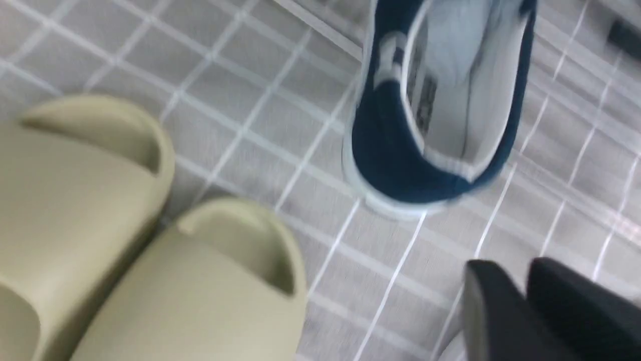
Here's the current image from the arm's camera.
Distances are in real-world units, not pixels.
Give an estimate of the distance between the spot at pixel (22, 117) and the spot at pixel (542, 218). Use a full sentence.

From the spot at pixel (22, 117) to the spot at pixel (542, 218) it is 14.0 in.

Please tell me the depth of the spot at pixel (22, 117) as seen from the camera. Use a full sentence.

The spot at pixel (22, 117) appears at a camera distance of 10.3 in.

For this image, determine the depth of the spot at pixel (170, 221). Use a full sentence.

From the lens, the spot at pixel (170, 221) is about 11.4 in away.

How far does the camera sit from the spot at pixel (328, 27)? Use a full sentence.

Seen from the camera, the spot at pixel (328, 27) lies at a depth of 13.6 in.

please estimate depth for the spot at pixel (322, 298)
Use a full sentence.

The distance from the camera to the spot at pixel (322, 298) is 11.9 in.

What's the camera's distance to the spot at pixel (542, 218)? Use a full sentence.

In this image, the depth of the spot at pixel (542, 218) is roughly 13.7 in.

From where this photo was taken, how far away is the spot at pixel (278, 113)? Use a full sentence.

From the viewpoint of this photo, the spot at pixel (278, 113) is 12.7 in away.

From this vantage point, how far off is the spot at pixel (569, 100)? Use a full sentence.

The distance from the camera to the spot at pixel (569, 100) is 14.8 in.

